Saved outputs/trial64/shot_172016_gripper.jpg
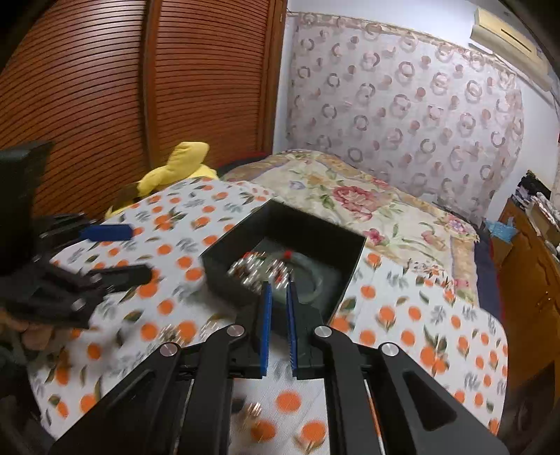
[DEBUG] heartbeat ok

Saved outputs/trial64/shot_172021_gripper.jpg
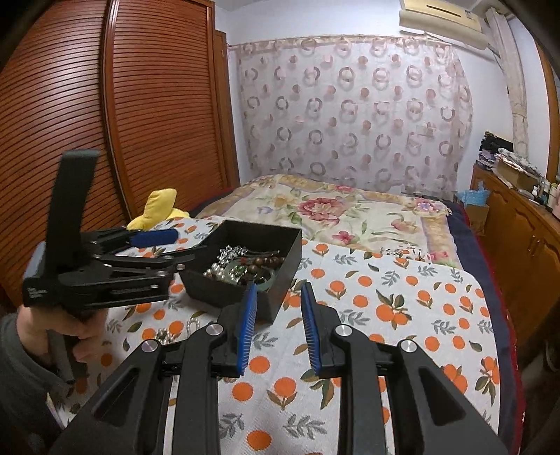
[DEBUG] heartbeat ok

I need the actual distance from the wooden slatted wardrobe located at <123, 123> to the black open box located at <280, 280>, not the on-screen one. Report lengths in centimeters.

92.0 cm

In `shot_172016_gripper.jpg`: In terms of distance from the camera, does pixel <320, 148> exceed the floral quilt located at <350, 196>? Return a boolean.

True

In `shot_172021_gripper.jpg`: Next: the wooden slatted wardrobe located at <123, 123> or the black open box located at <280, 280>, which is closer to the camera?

The black open box

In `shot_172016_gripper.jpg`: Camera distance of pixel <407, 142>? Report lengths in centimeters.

152.3 cm

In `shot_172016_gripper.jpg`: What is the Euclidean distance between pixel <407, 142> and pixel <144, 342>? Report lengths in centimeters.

207.8 cm

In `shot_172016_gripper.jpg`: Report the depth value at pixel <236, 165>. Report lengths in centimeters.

109.5 cm

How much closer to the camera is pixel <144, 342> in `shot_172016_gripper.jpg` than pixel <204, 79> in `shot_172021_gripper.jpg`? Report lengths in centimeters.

81.1 cm

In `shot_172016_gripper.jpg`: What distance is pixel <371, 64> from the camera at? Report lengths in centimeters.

130.3 cm

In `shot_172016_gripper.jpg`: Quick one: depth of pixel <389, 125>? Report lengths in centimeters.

153.6 cm

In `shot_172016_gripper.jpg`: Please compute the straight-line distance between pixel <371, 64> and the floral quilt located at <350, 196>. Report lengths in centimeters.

139.1 cm

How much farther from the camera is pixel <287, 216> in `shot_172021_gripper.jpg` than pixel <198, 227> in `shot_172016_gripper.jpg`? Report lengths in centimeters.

76.5 cm

